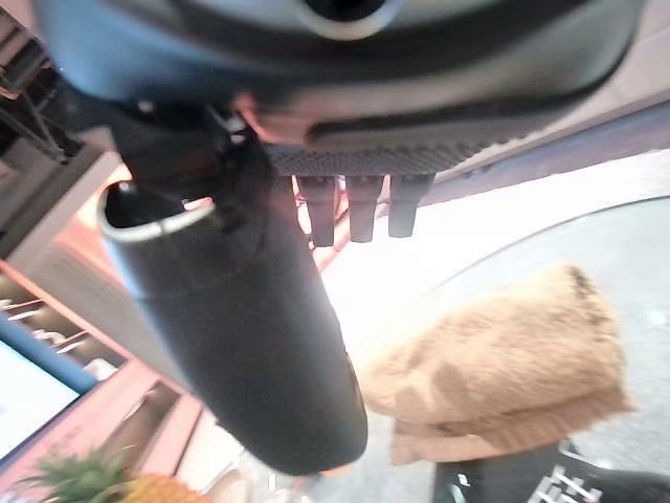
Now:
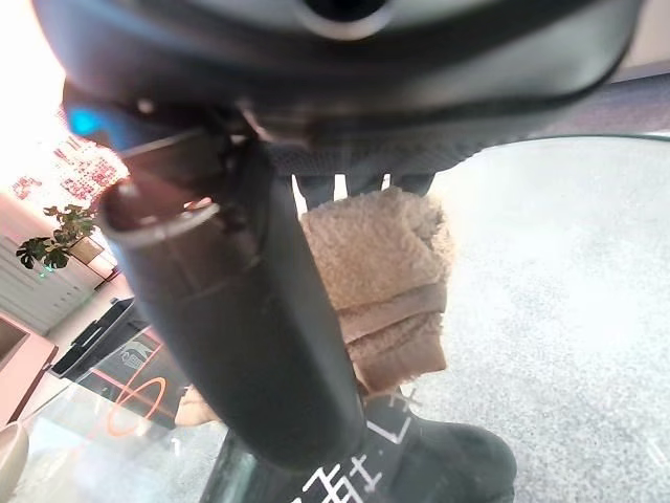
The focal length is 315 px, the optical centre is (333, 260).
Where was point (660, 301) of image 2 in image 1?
out of view
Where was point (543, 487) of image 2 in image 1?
out of view
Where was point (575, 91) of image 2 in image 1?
on the gripper
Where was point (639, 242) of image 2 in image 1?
out of view
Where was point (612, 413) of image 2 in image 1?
out of view
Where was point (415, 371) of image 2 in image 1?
[611, 414]
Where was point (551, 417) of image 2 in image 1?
out of view
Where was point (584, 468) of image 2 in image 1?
out of view
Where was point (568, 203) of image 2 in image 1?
out of view
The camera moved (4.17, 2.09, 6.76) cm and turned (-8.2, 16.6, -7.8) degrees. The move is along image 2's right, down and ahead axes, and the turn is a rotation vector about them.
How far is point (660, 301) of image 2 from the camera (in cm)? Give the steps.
Same point in image 1: out of view, so can't triangulate
Depth by eye ~ 43.2 cm
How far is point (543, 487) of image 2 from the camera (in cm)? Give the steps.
Same point in image 1: out of view, so can't triangulate
Depth by eye ~ 35.0 cm
